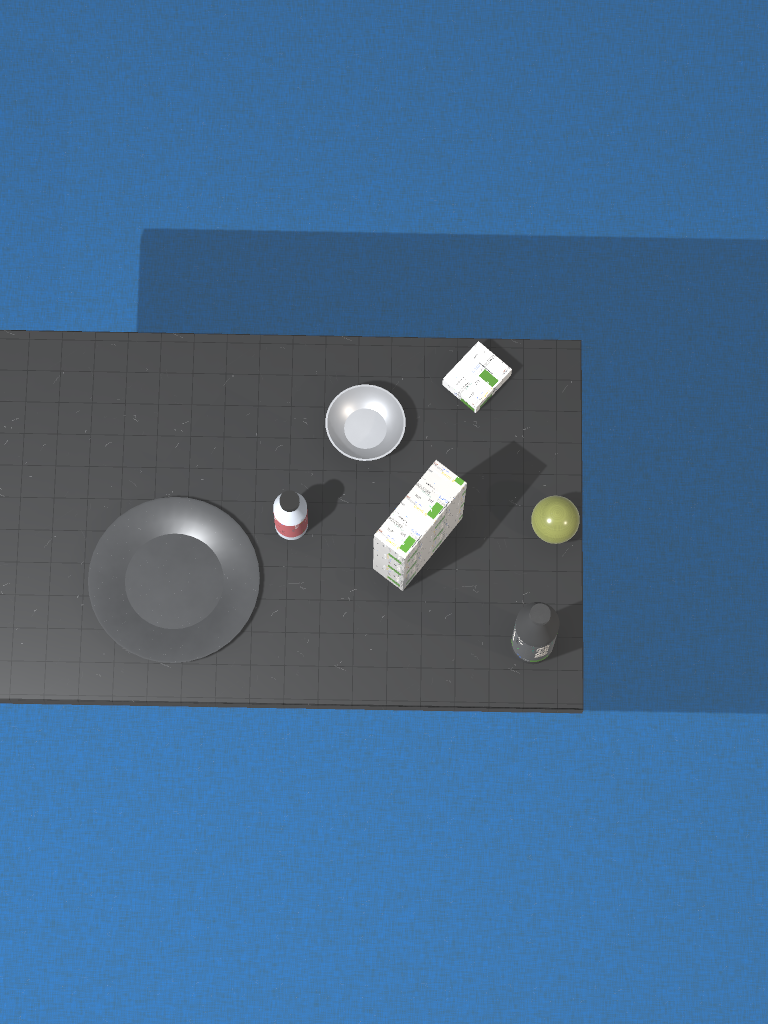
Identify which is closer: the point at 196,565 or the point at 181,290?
the point at 196,565

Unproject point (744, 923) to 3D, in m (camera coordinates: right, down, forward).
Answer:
(0.657, 0.749, 4.910)

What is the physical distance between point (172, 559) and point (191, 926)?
103.7cm

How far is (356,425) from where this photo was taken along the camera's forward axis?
417.9cm

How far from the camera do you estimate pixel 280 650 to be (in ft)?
13.394

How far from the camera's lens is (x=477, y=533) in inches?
162.86

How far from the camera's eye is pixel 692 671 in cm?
504.0

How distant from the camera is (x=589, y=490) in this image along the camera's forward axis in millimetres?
5137

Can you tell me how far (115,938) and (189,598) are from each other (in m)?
1.037

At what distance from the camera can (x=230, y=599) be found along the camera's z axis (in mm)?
4094

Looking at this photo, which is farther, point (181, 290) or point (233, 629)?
point (181, 290)

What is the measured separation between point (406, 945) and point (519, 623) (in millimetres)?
1139

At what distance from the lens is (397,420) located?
13.667 feet

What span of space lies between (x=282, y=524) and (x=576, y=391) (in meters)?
0.518

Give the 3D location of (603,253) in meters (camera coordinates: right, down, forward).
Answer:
(0.429, -0.505, 5.271)

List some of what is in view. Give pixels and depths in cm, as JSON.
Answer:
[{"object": "bottle", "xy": [535, 632], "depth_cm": 393.5}, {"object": "ball", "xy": [555, 519], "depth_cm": 406.9}]

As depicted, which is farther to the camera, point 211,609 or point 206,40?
point 206,40

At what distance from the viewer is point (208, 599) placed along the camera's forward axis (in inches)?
161.38
